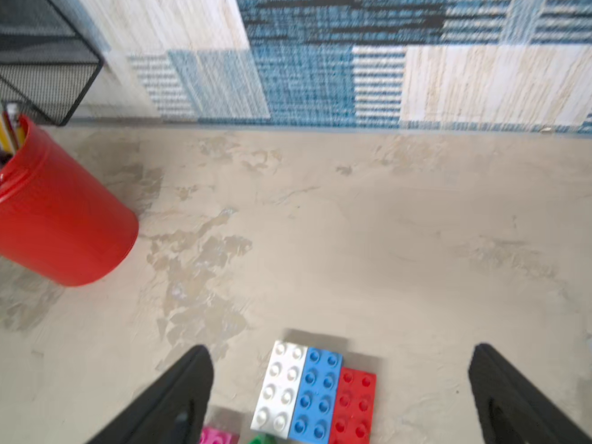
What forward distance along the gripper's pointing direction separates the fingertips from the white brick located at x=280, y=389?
0.100 meters along the approach axis.

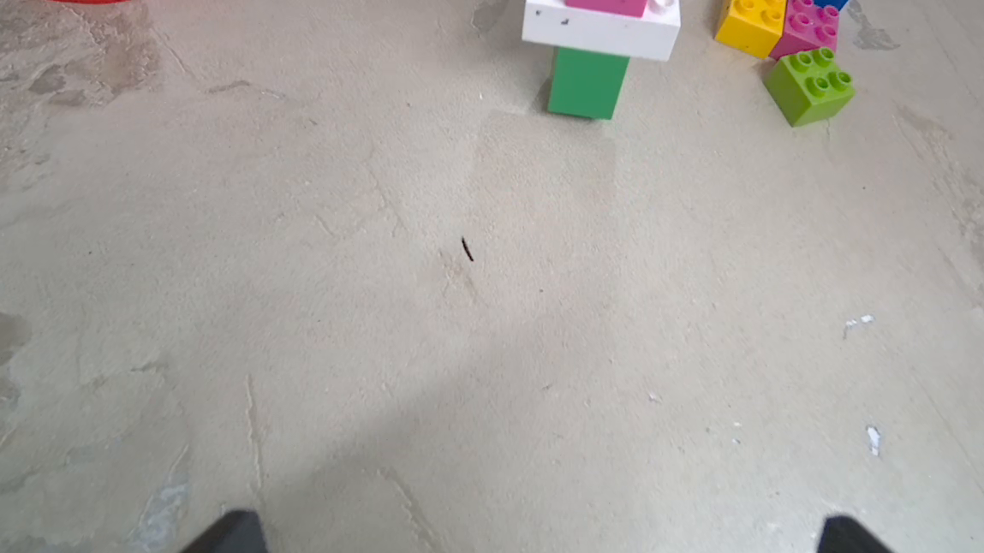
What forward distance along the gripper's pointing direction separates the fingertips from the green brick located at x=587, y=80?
0.201 meters along the approach axis.

